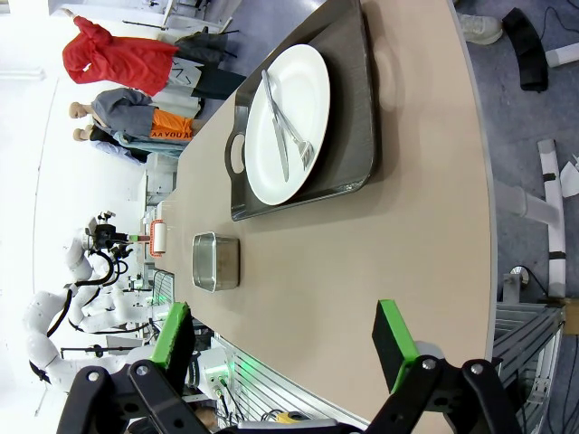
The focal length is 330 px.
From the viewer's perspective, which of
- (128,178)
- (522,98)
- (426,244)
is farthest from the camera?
(128,178)

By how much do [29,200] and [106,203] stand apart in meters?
1.267

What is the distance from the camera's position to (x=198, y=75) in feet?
7.459

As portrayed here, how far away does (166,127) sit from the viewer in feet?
10.231

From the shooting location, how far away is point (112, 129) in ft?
9.510

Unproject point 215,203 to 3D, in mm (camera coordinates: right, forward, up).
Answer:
(-189, 814, 49)

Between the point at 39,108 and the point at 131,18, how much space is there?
2.192 meters

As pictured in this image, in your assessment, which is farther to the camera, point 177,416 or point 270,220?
point 270,220

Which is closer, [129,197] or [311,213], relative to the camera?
[311,213]

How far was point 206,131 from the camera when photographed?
943 mm

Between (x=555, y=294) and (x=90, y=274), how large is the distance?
5.272 feet

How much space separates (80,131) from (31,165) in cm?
150.3

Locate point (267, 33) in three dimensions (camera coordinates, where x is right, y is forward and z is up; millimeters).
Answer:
(-197, 2456, 1605)

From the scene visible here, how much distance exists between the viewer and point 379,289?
0.340m

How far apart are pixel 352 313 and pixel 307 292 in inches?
3.71

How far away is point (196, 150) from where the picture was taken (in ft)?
3.359

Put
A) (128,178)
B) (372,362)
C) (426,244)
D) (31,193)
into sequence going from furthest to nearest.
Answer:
(128,178) > (31,193) > (372,362) > (426,244)

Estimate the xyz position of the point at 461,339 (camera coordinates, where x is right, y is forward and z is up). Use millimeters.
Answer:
(151, 248, -102)

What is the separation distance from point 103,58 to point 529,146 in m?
2.380

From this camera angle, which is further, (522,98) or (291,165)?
(522,98)

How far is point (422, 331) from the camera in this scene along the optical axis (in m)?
0.286

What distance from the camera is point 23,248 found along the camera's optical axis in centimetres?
366.0

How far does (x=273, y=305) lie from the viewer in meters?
0.535
